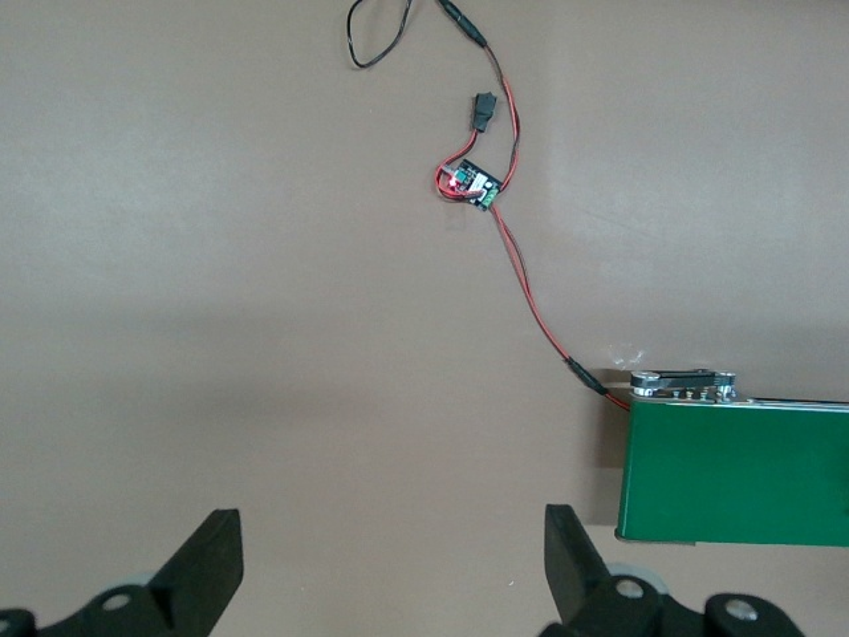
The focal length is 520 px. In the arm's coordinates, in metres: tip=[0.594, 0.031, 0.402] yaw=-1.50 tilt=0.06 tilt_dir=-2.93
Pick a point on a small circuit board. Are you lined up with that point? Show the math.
Small circuit board: at (467, 179)
Going straight down, the gripper lands at: (416, 325)
Error right in the picture: about 0.056 m
Error up in the picture: about 0.155 m
Picture right, in the arm's axes = (cos(yaw), sin(yaw)) = (cos(-1.50), sin(-1.50)) = (0.071, -0.997)
Picture up, in the arm's axes = (-sin(yaw), cos(yaw)) = (0.997, 0.071)
Move = error right * picture right + error up * picture up = 0.056 * (0.071, -0.997) + 0.155 * (0.997, 0.071) = (0.159, -0.045) m
Goal = tip + move = (0.594, 0.031) + (0.159, -0.045) = (0.753, -0.014) m
Distance to move = sqrt(0.159^2 + (-0.045)^2) = 0.165 m
Lined up (within 0.02 m)? 0.165 >= 0.02, so no
